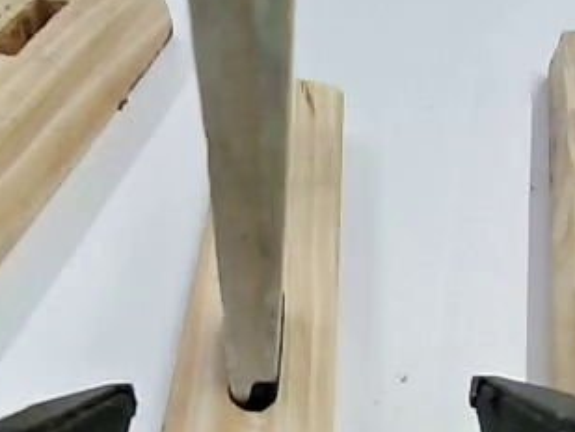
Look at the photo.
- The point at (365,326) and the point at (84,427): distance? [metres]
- Approximately 0.098 m
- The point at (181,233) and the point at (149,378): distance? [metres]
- Approximately 0.054 m
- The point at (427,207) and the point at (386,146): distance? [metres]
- Approximately 0.033 m
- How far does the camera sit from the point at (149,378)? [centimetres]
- Approximately 15.0 cm
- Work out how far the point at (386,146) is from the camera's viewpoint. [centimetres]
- Approximately 21.9 cm
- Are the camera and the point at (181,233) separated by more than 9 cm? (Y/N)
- Y
